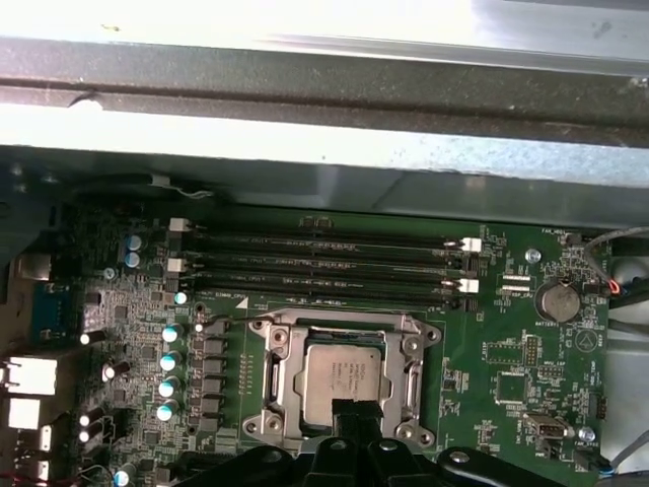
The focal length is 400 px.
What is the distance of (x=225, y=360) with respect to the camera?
21.5cm

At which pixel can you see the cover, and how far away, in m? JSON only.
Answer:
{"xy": [411, 376], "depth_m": 0.209}

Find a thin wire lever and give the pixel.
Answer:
[233,321]

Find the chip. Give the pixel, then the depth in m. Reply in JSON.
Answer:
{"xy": [340, 380], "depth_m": 0.208}

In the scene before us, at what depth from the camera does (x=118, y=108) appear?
0.224 ft

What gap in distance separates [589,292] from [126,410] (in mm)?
260

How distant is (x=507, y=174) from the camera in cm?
6.8

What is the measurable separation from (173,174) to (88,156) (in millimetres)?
35

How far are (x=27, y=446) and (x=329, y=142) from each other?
9.14 inches

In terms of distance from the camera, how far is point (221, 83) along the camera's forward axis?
2.63 inches

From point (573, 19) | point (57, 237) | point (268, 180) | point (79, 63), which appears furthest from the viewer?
point (573, 19)

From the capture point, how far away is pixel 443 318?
8.52 inches

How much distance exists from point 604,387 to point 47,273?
0.295 metres

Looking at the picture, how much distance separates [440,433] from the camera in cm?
21.5

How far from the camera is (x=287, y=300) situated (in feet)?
0.708

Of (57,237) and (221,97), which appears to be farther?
(57,237)

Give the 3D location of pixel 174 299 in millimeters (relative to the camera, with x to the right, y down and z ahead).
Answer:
(-78, 27, 209)

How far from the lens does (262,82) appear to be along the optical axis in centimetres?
6.7

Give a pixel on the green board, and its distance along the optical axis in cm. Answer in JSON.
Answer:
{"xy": [507, 355], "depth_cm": 21.6}

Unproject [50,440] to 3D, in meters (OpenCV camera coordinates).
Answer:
(-0.139, 0.097, 0.201)

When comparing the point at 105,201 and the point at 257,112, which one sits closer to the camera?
the point at 257,112
